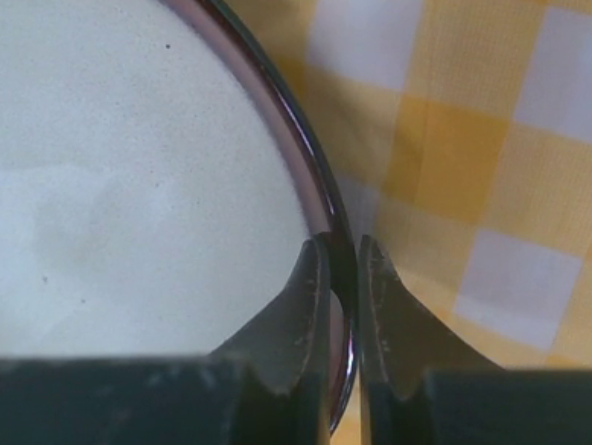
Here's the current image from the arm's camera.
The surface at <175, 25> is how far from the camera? 143mm
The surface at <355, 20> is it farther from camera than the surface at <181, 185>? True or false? false
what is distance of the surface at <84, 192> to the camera 180mm
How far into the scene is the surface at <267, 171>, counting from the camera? 150mm
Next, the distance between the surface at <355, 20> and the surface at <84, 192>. 97mm
